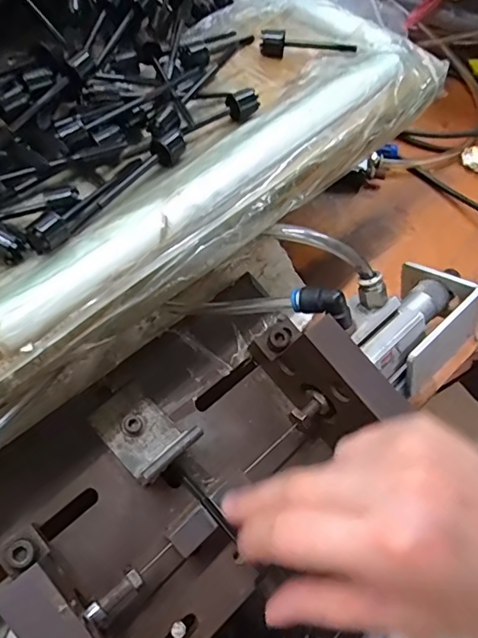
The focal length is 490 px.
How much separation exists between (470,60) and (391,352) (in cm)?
52.6

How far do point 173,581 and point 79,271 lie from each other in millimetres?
175

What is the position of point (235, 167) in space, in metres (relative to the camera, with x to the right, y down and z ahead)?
(-0.002, -0.078, 0.260)

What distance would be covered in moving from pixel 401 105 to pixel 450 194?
185 mm

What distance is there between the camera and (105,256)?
22.0 cm

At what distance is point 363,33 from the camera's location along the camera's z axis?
0.344 m

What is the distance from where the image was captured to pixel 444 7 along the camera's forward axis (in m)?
0.605

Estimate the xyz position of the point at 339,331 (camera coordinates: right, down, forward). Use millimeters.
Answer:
(52, 7, 255)

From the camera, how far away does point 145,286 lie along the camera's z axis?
0.232m

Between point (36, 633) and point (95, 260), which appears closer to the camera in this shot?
point (36, 633)

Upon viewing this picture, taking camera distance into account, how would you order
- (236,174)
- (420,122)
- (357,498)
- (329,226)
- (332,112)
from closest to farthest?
(357,498) → (236,174) → (332,112) → (329,226) → (420,122)

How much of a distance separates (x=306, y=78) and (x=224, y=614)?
0.324 metres

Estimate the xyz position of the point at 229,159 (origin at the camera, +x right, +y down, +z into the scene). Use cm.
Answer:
(-0.5, -8.3, 26.1)

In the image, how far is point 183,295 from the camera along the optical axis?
1.091 feet

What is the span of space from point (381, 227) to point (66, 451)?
325 millimetres

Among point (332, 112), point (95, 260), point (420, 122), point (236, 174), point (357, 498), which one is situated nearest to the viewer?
point (357, 498)

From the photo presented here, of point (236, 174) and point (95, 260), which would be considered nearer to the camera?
point (95, 260)

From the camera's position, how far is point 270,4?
0.349 m

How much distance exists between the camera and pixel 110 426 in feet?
0.892

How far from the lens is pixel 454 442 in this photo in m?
0.189

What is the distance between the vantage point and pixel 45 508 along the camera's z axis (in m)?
0.257

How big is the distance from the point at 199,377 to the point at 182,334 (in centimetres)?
2.9

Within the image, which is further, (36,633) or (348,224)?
(348,224)
